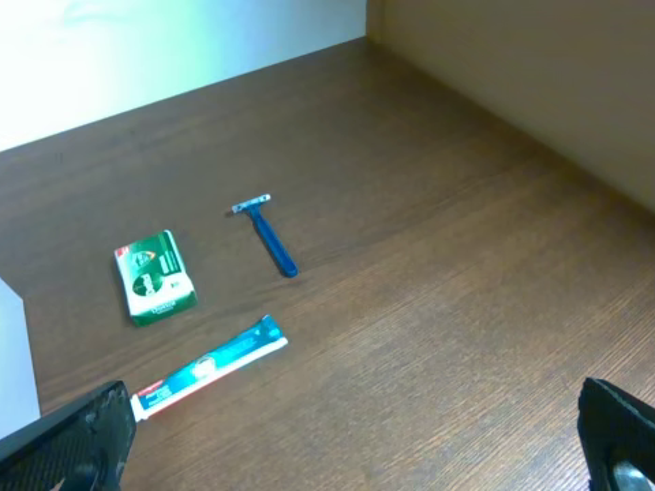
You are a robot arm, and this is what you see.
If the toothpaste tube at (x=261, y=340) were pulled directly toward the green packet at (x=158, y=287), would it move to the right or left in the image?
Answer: Left.
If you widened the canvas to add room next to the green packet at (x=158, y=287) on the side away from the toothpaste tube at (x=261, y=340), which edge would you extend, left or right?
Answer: Left.
